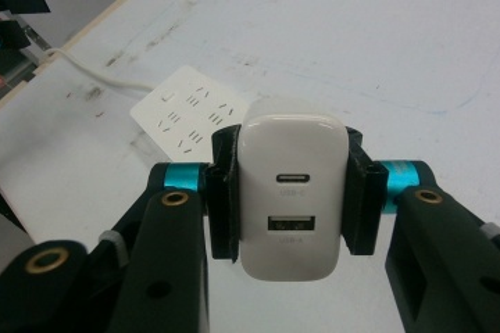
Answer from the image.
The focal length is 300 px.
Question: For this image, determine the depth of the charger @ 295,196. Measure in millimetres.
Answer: About 96 mm

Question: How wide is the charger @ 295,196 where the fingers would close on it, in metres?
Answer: About 0.033 m

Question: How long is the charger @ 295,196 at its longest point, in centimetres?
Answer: About 6.1 cm

